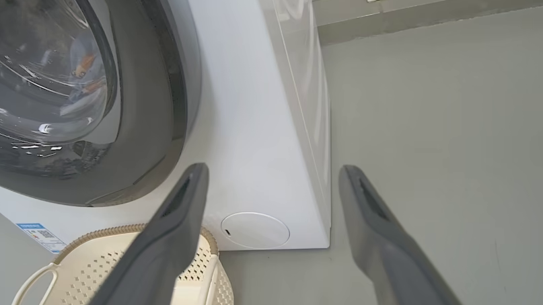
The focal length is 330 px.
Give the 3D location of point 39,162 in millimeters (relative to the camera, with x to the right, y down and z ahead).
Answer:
(-289, 13, 397)

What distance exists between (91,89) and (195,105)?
19.9 cm

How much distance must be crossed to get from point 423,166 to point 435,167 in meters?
0.019

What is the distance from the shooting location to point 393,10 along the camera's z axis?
0.872 meters

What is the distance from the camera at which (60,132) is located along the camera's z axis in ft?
1.324

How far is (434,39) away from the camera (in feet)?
2.771

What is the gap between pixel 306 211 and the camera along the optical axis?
0.433 metres

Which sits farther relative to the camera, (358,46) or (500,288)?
(358,46)

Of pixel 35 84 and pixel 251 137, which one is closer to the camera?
pixel 251 137

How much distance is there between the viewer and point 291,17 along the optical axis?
363 millimetres

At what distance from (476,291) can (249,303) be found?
0.961ft

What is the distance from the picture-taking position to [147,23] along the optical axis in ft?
0.766

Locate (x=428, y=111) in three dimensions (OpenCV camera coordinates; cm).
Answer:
(31.8, -8.3, 65.5)

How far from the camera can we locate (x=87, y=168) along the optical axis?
36.8cm

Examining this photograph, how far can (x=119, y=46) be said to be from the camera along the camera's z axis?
25.1 cm

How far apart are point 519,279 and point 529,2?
0.797 metres

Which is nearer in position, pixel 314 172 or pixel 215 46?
pixel 215 46

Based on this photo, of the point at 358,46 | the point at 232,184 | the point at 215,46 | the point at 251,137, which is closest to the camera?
the point at 215,46

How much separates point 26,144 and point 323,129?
42.6cm

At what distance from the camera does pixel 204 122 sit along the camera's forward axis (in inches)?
13.75

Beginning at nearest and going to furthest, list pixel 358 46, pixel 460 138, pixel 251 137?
1. pixel 251 137
2. pixel 460 138
3. pixel 358 46

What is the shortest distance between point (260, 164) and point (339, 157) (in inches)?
11.38

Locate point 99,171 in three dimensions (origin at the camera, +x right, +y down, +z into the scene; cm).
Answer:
(-19.2, 2.2, 36.4)
